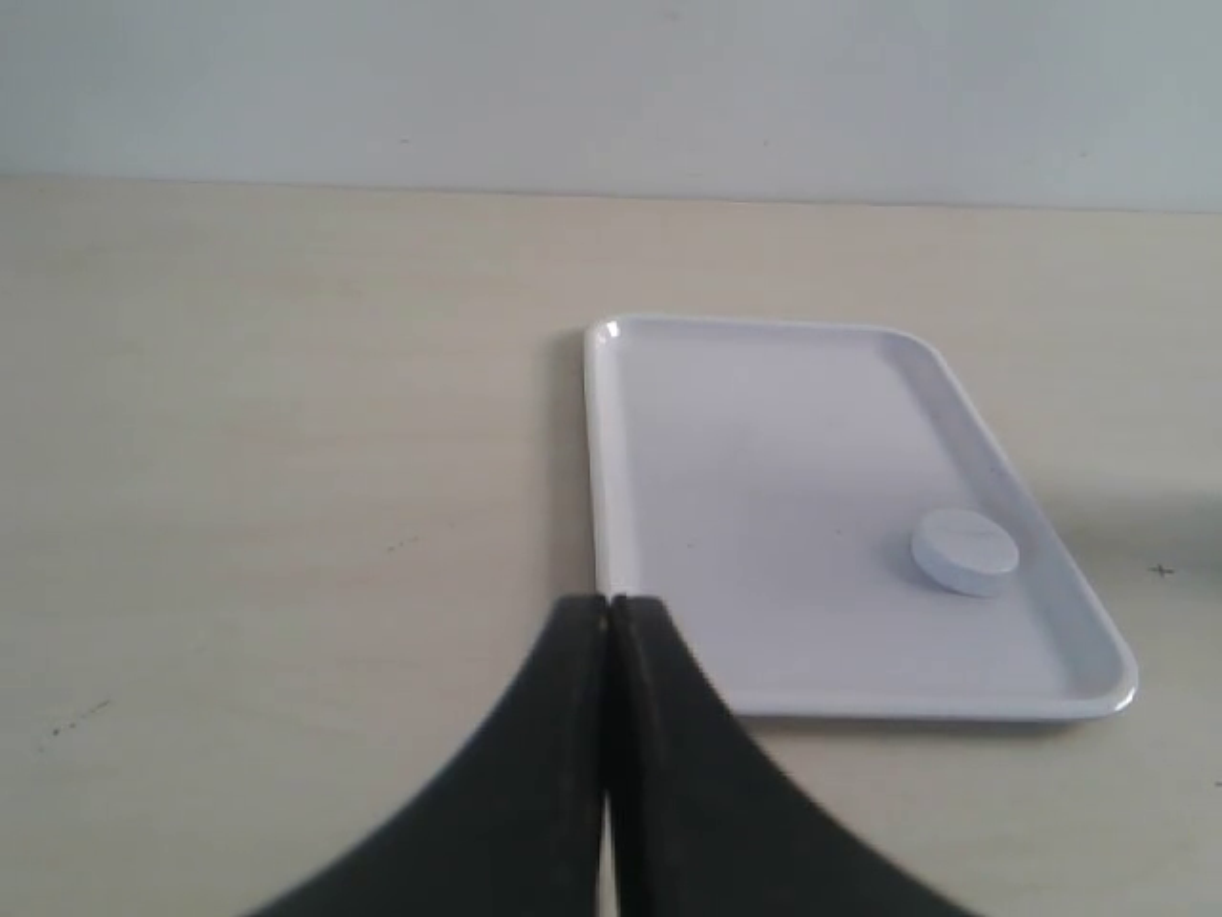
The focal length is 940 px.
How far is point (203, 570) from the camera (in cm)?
34.1
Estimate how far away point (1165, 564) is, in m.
0.395
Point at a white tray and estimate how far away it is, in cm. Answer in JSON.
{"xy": [770, 459], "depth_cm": 42.6}
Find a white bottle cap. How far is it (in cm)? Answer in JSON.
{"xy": [965, 553], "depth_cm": 36.9}
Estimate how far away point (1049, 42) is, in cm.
63.1
